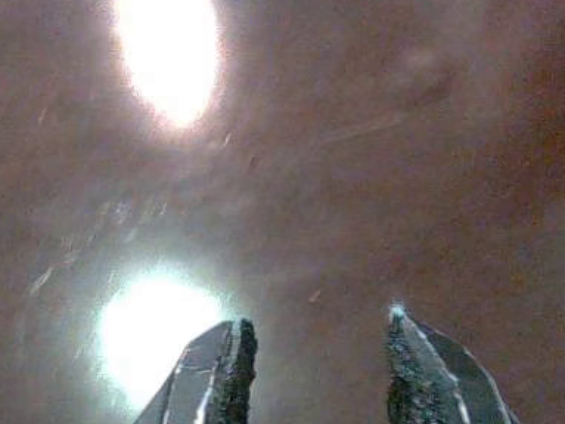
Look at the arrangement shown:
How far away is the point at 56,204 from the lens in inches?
7.22

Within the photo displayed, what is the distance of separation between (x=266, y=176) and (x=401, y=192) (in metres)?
0.041

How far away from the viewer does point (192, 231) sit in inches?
6.87

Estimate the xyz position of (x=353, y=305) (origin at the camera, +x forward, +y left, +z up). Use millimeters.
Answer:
(157, -18, -24)

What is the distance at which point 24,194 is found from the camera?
0.613 ft

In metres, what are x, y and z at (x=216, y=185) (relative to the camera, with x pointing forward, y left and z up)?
(0.187, 0.021, 0.008)

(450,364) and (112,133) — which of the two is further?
(112,133)

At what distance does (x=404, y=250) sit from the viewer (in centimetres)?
16.9

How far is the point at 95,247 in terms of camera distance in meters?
0.171

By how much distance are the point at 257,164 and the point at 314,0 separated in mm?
101

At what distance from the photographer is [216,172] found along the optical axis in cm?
19.0

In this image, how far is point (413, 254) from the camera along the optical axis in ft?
0.550

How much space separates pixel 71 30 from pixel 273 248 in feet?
0.487

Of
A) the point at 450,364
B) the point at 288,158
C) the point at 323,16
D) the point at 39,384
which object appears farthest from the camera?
the point at 323,16

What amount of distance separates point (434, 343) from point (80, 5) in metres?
0.233

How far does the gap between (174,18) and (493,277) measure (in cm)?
16.8

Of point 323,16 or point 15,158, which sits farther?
point 323,16

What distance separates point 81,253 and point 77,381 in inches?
1.61

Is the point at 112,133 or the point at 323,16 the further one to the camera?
the point at 323,16

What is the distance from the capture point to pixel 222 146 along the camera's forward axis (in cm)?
19.8

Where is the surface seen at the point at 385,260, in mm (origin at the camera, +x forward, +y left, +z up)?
(166, -28, -13)

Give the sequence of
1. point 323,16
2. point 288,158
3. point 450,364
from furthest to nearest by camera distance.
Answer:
point 323,16 → point 288,158 → point 450,364

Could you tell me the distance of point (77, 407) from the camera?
138mm
